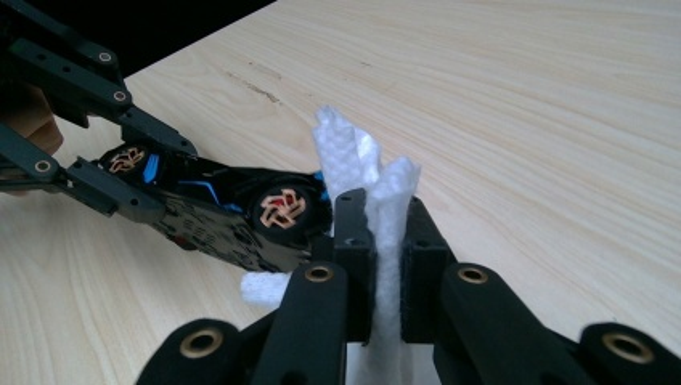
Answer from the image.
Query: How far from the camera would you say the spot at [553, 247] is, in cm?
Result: 16.2 centimeters.
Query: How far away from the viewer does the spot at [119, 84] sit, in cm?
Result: Looks like 17.7 centimeters.
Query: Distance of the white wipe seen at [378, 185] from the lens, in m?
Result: Estimated at 0.095 meters.
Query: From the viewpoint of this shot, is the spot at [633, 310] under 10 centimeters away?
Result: no
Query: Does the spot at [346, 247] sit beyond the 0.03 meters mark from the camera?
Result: yes
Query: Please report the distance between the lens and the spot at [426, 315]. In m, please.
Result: 0.078 meters or so.
